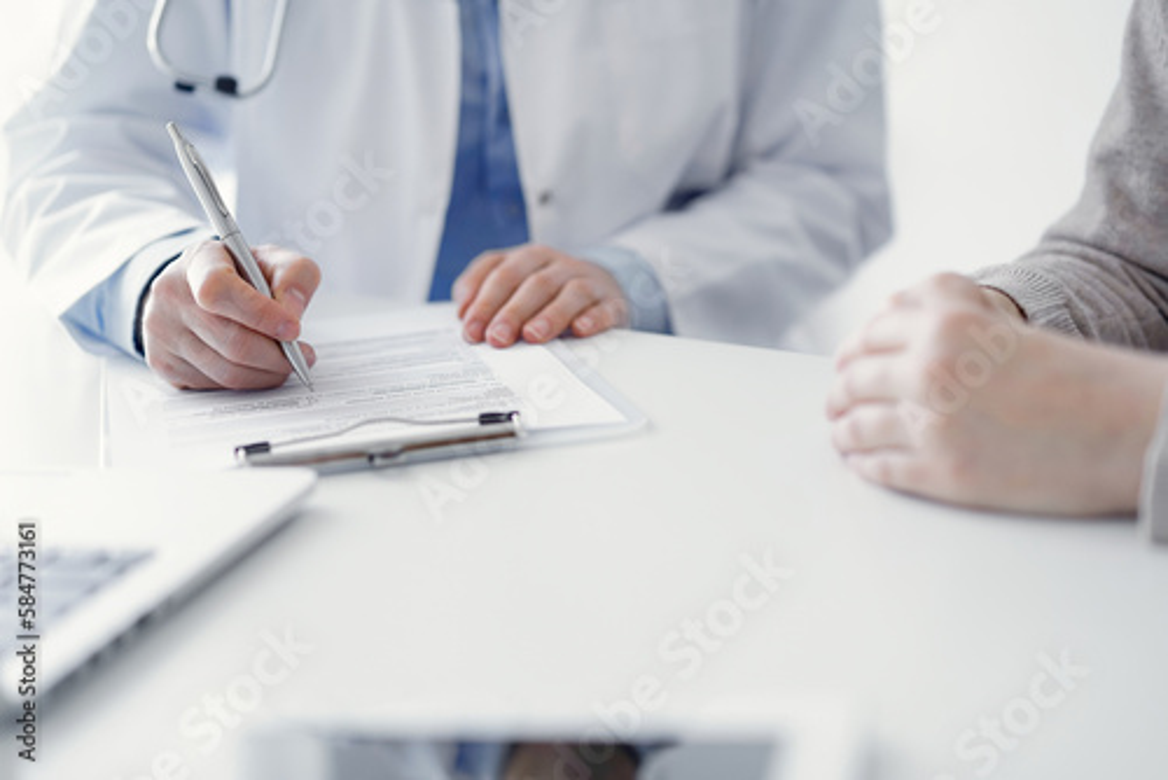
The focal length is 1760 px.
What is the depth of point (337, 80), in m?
1.159
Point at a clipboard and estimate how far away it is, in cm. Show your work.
Pixel: (370, 395)
Opposite edges: (108, 414), (622, 395)
Span in the image = sqrt((622 - 108)**2 + (414 - 395)**2) = 514 px
True span ~ 23.5 cm
Distance from the camera = focal length * true span / span in the image = 1760 * 23.5 / 514 = 80.5 cm
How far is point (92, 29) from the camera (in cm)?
109.3
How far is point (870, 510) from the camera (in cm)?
67.7
